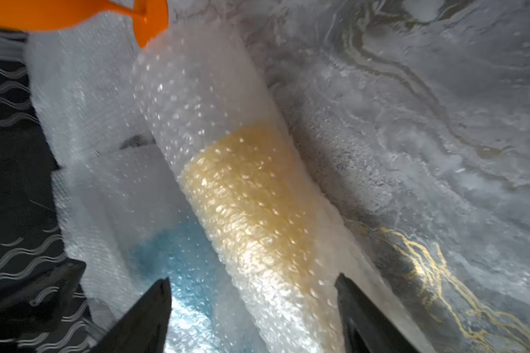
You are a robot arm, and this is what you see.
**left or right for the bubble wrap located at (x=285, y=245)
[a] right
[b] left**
[a]

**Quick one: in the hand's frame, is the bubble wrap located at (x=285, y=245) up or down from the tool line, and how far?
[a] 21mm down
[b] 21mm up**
[a]

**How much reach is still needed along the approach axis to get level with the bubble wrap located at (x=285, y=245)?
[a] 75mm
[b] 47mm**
[b]

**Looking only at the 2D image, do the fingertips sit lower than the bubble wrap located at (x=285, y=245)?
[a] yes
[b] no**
[a]

